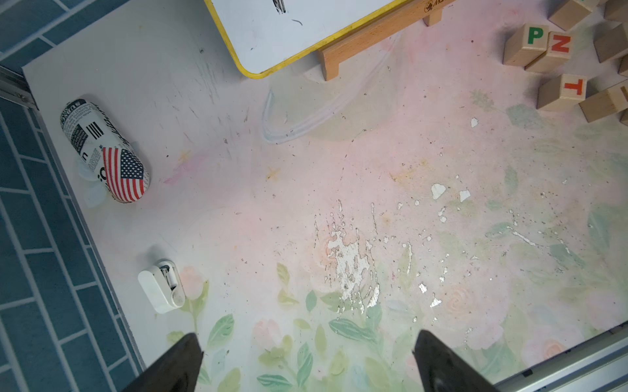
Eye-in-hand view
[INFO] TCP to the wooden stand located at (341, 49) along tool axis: 9.7 in
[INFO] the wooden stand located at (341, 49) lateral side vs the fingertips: Right
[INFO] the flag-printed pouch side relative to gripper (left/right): Left
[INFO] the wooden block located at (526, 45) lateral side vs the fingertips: Right
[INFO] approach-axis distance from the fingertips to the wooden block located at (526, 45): 10.2 in
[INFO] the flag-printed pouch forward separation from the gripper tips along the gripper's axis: 9.3 in
